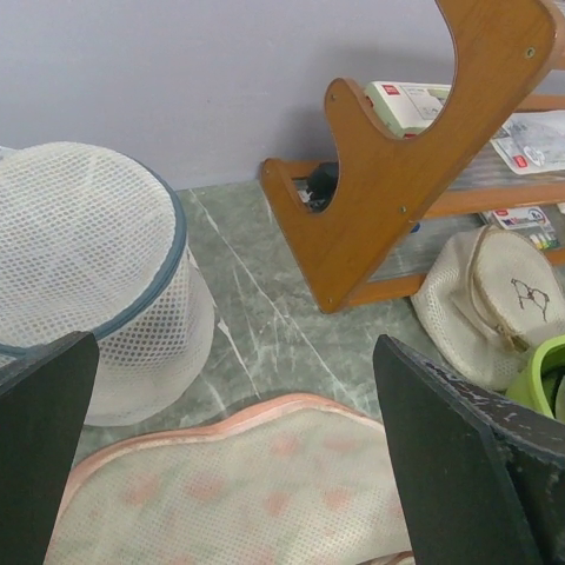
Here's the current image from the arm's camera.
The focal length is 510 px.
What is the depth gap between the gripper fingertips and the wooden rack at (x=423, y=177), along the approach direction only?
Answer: 20.8cm
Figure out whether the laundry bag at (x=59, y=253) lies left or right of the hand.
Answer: left
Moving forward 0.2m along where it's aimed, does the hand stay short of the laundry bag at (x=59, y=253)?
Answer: no
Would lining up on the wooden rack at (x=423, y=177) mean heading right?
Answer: yes
